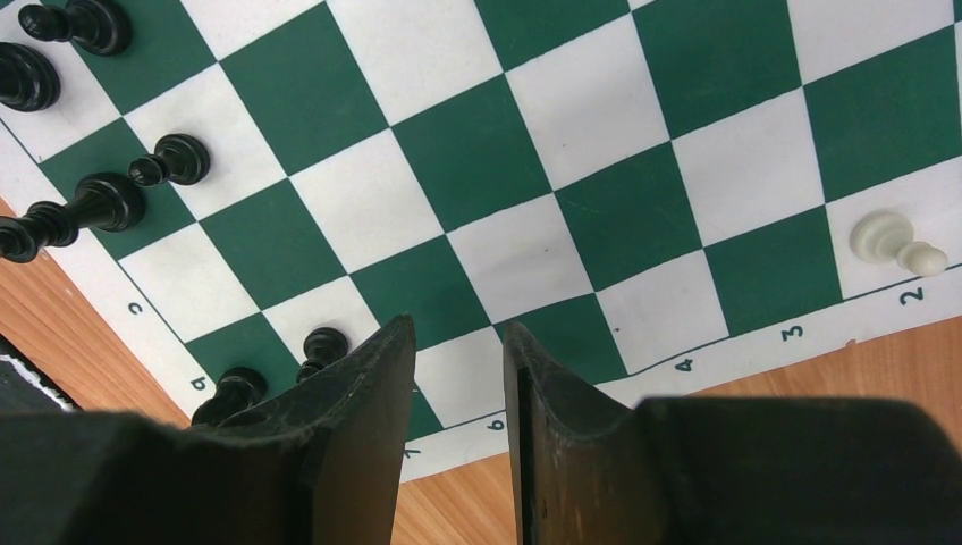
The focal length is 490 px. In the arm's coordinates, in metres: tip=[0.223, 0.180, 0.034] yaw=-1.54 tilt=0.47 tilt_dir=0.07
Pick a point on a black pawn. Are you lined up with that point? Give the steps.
Black pawn: pixel (89, 22)
Where the gripper would land: (460, 298)
Error right in the picture ≈ -0.096 m
Error up in the picture ≈ 0.087 m
Picture right, in the arm's axes = (cos(yaw), sin(yaw)) = (cos(-1.54), sin(-1.54)) = (0.031, -1.000)
Picture up, in the arm's axes = (-sin(yaw), cos(yaw)) = (1.000, 0.031)
Move = error right × picture right + error up × picture up = -0.096 × (0.031, -1.000) + 0.087 × (1.000, 0.031) = (0.084, 0.099) m
Target = tip + move = (0.223, 0.180) + (0.084, 0.099) = (0.307, 0.279) m
Distance to move = √(0.084² + 0.099²) = 0.130 m
Lined up (within 0.02 m)? 0.130 ≥ 0.02, so no
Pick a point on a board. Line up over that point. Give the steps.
Board: pixel (599, 169)
Where the gripper would land: (460, 298)
Error right in the picture ≈ 0.043 m
Error up in the picture ≈ 0.045 m
Picture right, in the arm's axes = (cos(yaw), sin(yaw)) = (cos(-1.54), sin(-1.54)) = (0.031, -1.000)
Picture up, in the arm's axes = (-sin(yaw), cos(yaw)) = (1.000, 0.031)
Move = error right × picture right + error up × picture up = 0.043 × (0.031, -1.000) + 0.045 × (1.000, 0.031) = (0.046, -0.042) m
Target = tip + move = (0.223, 0.180) + (0.046, -0.042) = (0.269, 0.138) m
Distance to move = √(0.046² + (-0.042)²) = 0.062 m
Lined up to begin with (within 0.02 m)? 0.062 ≥ 0.02, so no
